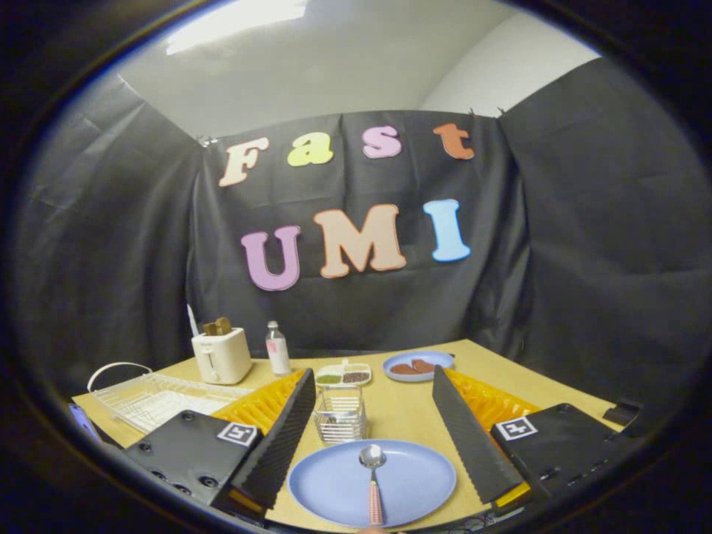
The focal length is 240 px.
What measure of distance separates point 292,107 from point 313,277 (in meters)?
1.33

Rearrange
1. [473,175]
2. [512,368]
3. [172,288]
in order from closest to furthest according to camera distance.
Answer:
1. [512,368]
2. [172,288]
3. [473,175]

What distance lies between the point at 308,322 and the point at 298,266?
288 mm

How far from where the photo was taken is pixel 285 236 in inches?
42.34

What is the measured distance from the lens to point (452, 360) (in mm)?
588

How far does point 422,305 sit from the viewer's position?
99.8cm

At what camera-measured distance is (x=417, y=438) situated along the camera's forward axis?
0.29 metres

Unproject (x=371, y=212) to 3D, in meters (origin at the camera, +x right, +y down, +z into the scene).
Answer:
(0.069, -0.283, 1.072)

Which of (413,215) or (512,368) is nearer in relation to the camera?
(512,368)

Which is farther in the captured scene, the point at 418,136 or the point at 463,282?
the point at 418,136

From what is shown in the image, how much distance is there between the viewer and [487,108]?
102.9cm

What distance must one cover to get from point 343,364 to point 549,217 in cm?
106.6

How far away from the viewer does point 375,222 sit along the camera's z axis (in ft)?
3.50

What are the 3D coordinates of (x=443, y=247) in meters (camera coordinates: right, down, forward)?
(0.378, -0.101, 1.010)

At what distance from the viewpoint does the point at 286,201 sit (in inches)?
42.97

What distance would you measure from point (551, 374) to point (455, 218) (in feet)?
3.08

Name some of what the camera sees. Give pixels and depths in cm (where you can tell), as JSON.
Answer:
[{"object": "spoon", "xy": [372, 475]}, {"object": "light blue plate", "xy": [409, 486]}, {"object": "small bottle", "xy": [277, 348], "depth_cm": 67.6}, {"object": "white wire dish rack", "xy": [152, 399]}, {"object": "white toaster", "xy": [221, 354], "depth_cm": 56.3}, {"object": "small wire basket", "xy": [339, 414]}]

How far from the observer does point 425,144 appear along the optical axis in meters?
1.07
